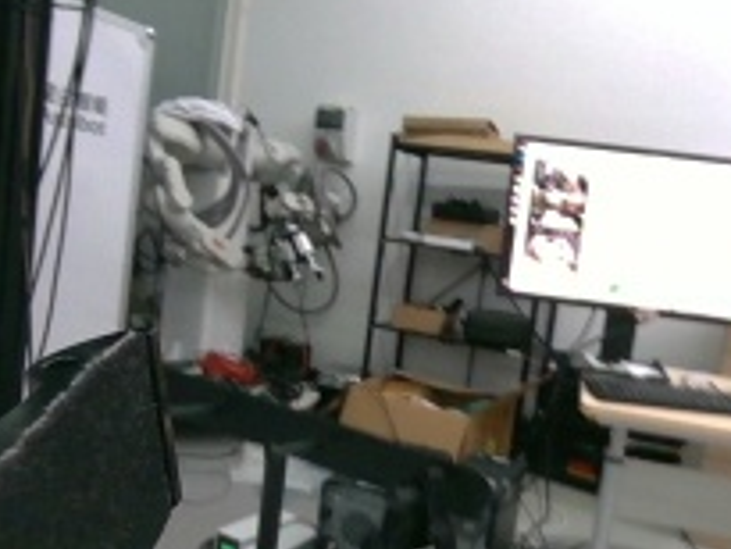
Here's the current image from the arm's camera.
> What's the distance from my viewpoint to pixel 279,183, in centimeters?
350.0 centimeters
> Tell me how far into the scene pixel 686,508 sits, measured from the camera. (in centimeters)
174.3 centimeters
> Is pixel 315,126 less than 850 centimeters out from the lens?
yes
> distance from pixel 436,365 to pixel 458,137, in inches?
39.3 inches
